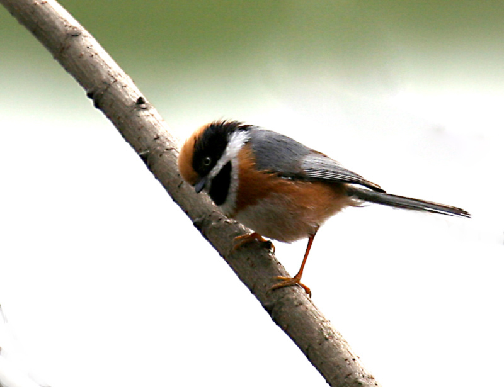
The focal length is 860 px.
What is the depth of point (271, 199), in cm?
28.4
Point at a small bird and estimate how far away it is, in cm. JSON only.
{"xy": [279, 184], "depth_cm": 28.5}
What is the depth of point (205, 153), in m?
0.281
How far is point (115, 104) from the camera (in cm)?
28.6
